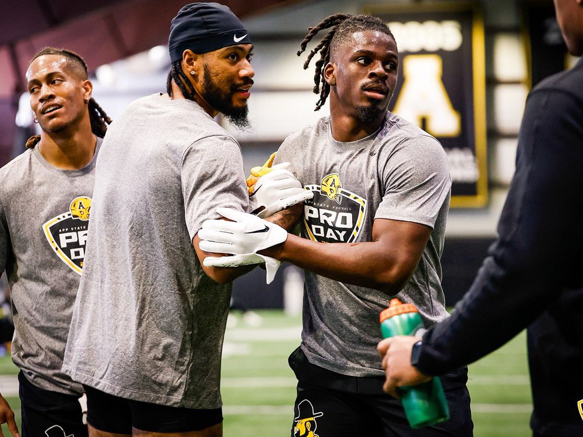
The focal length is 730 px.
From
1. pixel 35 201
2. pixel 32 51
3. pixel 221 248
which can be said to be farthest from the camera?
pixel 32 51

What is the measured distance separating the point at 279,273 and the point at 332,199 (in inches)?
446

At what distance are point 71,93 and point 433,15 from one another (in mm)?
11537

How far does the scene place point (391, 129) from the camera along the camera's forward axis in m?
2.66

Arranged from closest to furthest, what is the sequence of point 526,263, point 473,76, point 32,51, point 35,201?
point 526,263 < point 35,201 < point 32,51 < point 473,76

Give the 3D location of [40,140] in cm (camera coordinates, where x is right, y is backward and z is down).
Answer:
(-112, -325, -35)

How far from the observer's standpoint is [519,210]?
150cm

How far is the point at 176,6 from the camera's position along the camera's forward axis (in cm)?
1154

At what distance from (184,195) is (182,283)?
0.29 meters

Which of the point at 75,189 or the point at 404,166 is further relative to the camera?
the point at 75,189

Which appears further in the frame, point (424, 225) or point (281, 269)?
point (281, 269)

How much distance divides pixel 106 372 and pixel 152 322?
8.5 inches

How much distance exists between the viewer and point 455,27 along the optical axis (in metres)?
13.7

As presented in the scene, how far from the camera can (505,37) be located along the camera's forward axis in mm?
14253

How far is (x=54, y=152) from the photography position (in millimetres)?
3129

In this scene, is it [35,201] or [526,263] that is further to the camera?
[35,201]

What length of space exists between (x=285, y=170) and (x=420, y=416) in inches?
40.4

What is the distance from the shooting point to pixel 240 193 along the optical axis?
216 cm

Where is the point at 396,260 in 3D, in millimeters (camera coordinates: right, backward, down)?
(336, -2338, 134)

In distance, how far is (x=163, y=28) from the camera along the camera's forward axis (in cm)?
1168

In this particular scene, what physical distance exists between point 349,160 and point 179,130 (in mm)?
675

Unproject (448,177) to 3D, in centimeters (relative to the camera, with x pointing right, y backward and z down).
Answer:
(55, -257, -15)

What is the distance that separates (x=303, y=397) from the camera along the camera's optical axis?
2.64m
